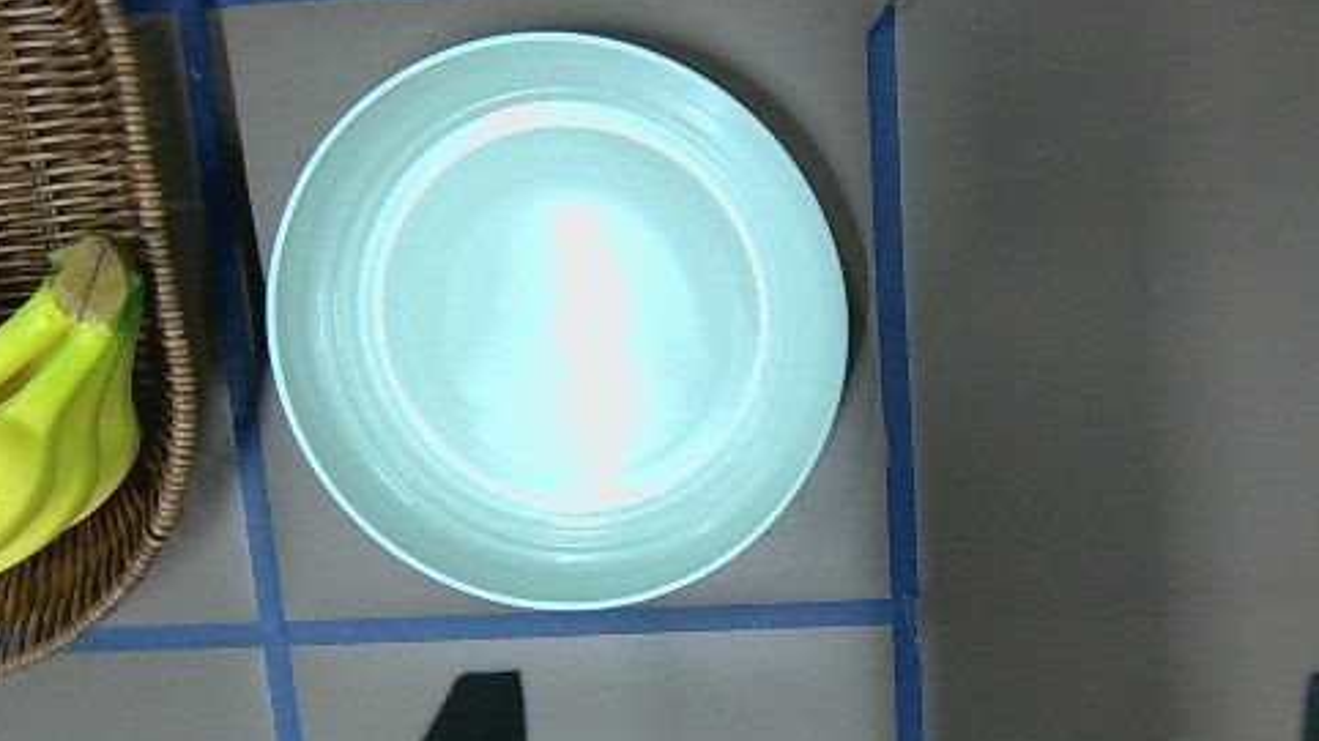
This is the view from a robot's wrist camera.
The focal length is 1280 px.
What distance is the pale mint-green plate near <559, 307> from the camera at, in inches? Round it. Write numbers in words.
Eighteen inches.
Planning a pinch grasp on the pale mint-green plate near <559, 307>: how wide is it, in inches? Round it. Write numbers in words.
Eight inches.
